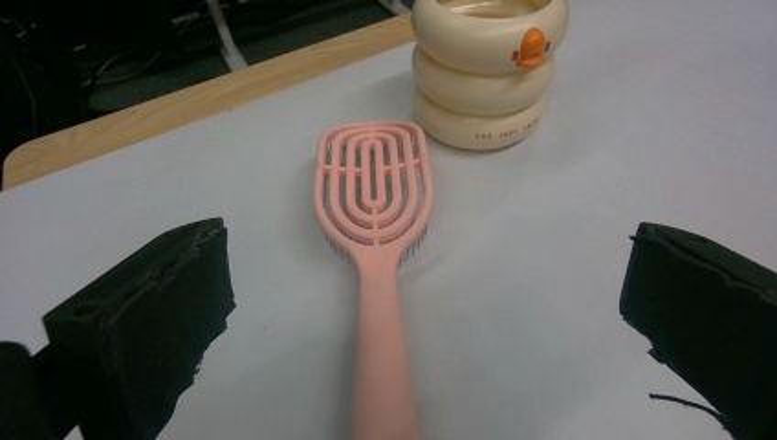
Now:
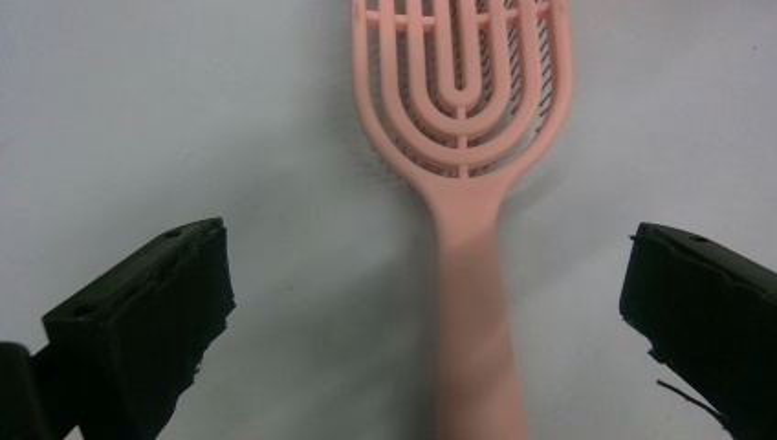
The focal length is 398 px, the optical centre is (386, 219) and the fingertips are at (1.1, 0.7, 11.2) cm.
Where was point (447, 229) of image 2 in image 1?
[365, 275]
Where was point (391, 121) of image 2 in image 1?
[334, 217]
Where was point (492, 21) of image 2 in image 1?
[391, 168]
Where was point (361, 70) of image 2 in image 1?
[318, 192]
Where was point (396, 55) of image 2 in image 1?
[339, 186]
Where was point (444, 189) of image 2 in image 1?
[364, 252]
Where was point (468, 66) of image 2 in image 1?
[378, 189]
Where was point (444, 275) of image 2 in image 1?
[363, 305]
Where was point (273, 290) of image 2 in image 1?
[254, 329]
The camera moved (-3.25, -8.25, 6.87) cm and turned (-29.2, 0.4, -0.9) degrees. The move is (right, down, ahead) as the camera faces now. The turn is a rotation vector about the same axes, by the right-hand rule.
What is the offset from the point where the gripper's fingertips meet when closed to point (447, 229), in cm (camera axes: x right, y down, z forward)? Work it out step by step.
Same point in image 1: (365, 275)
Lens distortion: small
With the camera's turn undone = (365, 275) rotated by (29.2, -0.4, 0.9) degrees = (362, 64)
Parallax in y = 64 - 229 = -165 px
Pixels from centre = 64 - 219 = -155 px
Depth = (focal length × move down - pixels from centre × move ahead) / parallax = (398 × (-8.25) - (-155) × 6.87) / (-165) = (-3283.5 - (-1064.85)) / (-165) = -2218.65 / (-165) = 13.4 cm
Right of the camera = (x - centre x) × depth / focal length = (447 - 386) × 13.4 / 398 = 2.1 cm
Down from the camera = (y - centre y) × depth / focal length = (229 - 219) × 13.4 / 398 = 0.3 cm
Offset = (right, down, depth) - fingertips = (2.1, 0.3, 13.4) - (1.1, 0.7, 11.2) = (1.0, -0.4, 2.2) cm
Would closing now pinch that exact spot? no
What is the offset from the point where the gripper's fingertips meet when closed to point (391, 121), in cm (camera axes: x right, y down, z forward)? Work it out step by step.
Same point in image 1: (334, 217)
Lens distortion: small
With the camera's turn undone = (334, 217) rotated by (29.2, -0.4, 0.9) degrees = (325, -7)
Parallax in y = -7 - 121 = -128 px
Pixels from centre = -7 - 219 = -226 px
Depth = (focal length × move down - pixels from centre × move ahead) / parallax = (398 × (-8.25) - (-226) × 6.87) / (-128) = (-3283.5 - (-1552.62)) / (-128) = -1730.88 / (-128) = 13.5 cm
Right of the camera = (x - centre x) × depth / focal length = (391 - 386) × 13.5 / 398 = 0.2 cm
Down from the camera = (y - centre y) × depth / focal length = (121 - 219) × 13.5 / 398 = -3.3 cm
Offset = (right, down, depth) - fingertips = (0.2, -3.3, 13.5) - (1.1, 0.7, 11.2) = (-0.9, -4.0, 2.3) cm
Would closing now pinch that exact spot? no
